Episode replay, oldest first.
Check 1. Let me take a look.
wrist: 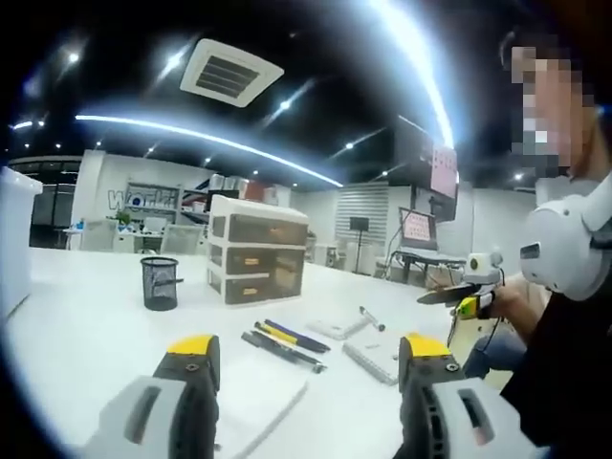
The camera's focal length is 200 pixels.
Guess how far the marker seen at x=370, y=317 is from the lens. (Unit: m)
roughly 0.42 meters
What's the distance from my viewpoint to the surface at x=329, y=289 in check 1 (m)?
roughly 0.68 meters
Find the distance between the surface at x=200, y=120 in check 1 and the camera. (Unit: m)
roughly 2.68 meters
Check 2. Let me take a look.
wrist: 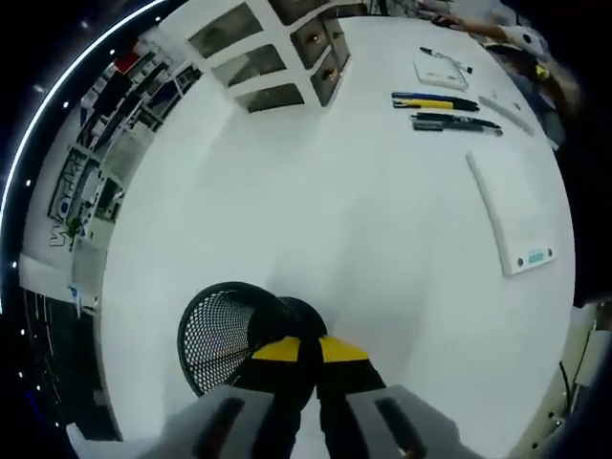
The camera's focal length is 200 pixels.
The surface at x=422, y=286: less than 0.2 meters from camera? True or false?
true
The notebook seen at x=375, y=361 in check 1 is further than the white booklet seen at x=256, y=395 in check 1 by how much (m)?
roughly 0.08 meters
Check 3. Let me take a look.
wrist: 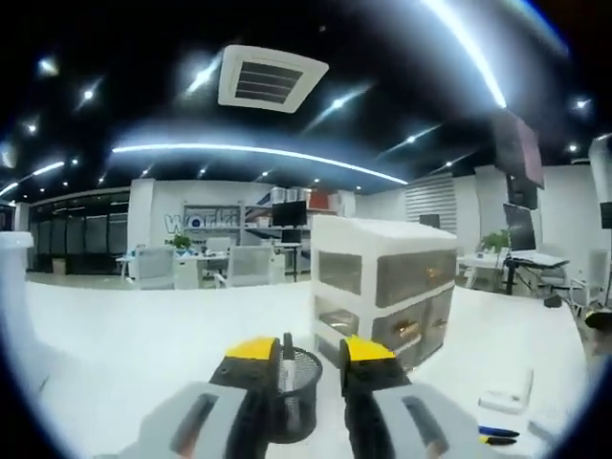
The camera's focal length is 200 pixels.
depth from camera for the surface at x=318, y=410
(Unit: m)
roughly 0.20 meters
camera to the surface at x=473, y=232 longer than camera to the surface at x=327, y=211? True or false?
false
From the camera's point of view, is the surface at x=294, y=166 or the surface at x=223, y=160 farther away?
the surface at x=294, y=166
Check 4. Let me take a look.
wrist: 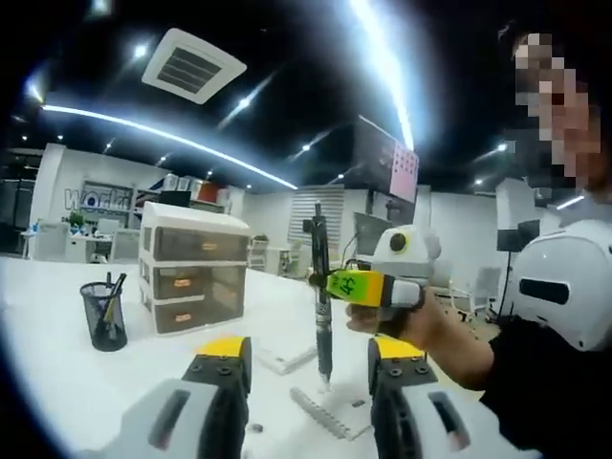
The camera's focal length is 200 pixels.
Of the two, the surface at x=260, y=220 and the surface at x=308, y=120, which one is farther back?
the surface at x=260, y=220
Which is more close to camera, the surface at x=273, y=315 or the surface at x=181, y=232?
the surface at x=181, y=232
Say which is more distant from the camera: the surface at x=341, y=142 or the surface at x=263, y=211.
the surface at x=263, y=211
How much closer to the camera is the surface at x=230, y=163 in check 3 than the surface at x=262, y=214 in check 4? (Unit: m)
1.84 meters
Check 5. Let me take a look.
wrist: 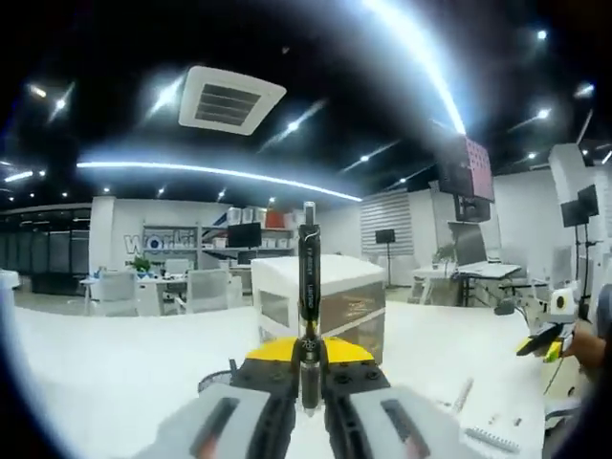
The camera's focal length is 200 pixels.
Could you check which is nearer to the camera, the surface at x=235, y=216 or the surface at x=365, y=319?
the surface at x=365, y=319
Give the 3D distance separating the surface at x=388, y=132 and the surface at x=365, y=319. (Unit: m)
roughly 3.13 meters
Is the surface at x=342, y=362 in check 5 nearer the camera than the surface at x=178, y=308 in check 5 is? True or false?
true
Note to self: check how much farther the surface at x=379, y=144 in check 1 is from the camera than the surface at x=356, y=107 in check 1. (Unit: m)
roughly 0.98 meters
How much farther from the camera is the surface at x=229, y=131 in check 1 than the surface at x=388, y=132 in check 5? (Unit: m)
0.57 meters
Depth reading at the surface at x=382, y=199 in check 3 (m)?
roughly 5.71 meters
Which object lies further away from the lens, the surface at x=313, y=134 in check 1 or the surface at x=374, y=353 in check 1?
the surface at x=313, y=134 in check 1
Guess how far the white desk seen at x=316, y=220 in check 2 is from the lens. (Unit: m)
roughly 0.21 meters
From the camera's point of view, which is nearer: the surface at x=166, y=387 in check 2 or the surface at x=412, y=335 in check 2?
the surface at x=412, y=335 in check 2
